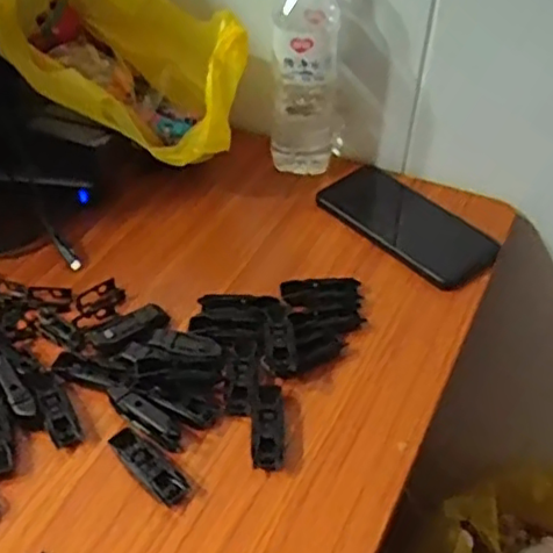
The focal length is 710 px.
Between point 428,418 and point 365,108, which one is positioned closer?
point 428,418

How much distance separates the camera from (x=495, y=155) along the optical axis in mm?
733

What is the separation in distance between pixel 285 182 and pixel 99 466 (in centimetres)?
37.9

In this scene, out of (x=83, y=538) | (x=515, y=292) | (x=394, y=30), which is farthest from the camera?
(x=515, y=292)

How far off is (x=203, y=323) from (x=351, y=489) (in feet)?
0.580

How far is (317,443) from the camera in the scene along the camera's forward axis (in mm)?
498

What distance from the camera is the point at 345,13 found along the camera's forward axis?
2.268 feet

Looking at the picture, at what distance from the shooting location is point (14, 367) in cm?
52.7

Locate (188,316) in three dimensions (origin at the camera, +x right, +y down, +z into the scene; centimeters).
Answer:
(-7.2, 3.3, 58.2)

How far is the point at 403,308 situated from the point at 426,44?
0.906 ft

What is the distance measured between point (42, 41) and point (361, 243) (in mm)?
435

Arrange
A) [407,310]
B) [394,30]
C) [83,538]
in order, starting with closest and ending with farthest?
[83,538] < [407,310] < [394,30]

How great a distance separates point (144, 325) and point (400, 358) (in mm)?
203

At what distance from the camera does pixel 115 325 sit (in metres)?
0.564

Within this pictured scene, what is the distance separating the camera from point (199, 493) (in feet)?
1.540

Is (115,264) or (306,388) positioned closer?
(306,388)

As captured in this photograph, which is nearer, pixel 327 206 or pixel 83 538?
pixel 83 538

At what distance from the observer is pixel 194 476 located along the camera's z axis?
1.567ft

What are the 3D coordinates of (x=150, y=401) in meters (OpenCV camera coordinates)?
(-0.090, 0.089, 0.502)

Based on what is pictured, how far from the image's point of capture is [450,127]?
29.77 inches

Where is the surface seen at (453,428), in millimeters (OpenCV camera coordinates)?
(248, 213, 1007)

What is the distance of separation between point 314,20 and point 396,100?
117mm

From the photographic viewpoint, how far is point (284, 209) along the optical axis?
27.37 inches
